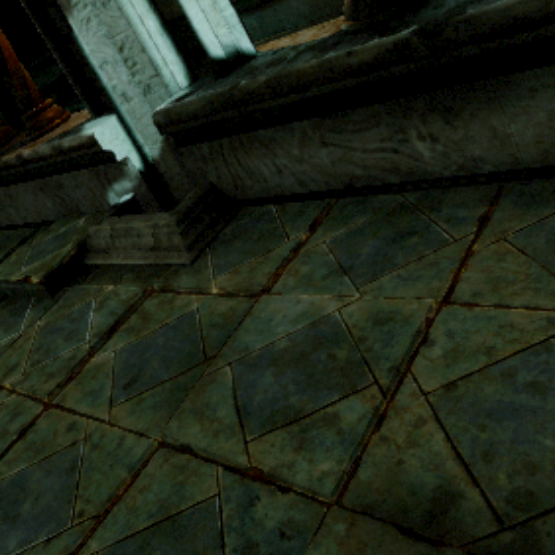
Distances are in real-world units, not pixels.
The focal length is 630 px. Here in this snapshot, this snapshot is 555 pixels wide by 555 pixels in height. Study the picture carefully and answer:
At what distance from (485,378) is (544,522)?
1.49ft

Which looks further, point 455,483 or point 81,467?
point 81,467

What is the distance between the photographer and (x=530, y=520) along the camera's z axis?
1.72 m

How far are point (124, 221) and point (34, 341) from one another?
0.91 m

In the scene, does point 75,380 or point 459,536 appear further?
point 75,380

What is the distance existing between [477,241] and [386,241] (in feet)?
1.23

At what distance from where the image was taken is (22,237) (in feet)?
17.7

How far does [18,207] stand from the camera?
544 cm

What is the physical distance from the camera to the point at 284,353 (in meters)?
2.53

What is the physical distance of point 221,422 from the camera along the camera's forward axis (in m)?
2.38

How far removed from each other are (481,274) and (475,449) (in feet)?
2.44

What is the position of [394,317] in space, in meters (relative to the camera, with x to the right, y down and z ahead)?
(0.38, 0.11, 2.42)

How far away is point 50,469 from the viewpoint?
262 cm

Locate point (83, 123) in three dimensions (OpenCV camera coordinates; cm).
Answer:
(-139, -110, 427)

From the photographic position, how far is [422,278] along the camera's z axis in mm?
2567

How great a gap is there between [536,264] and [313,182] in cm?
125

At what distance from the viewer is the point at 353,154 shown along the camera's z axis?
3102mm

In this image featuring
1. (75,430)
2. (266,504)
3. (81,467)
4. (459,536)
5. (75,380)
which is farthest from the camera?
(75,380)

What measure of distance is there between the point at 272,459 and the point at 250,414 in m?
0.23

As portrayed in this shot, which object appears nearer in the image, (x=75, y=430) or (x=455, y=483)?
(x=455, y=483)

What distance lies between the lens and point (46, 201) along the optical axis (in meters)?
5.08

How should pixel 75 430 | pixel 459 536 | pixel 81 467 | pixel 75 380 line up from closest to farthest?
1. pixel 459 536
2. pixel 81 467
3. pixel 75 430
4. pixel 75 380

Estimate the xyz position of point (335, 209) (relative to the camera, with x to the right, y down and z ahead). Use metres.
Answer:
(0.27, -0.36, 3.29)
